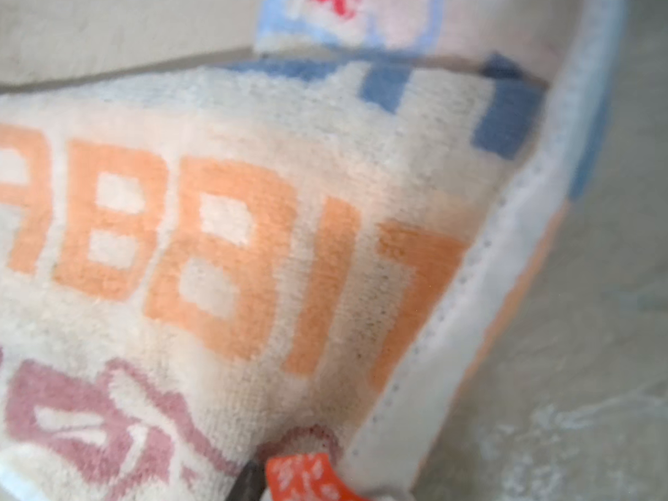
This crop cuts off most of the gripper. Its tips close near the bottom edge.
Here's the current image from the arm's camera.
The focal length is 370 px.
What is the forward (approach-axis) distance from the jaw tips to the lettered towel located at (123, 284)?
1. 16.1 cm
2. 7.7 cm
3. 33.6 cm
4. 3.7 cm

4

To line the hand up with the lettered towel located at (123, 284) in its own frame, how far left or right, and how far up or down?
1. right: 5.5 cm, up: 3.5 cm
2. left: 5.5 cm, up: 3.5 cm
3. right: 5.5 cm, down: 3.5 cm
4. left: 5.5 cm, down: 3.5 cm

2

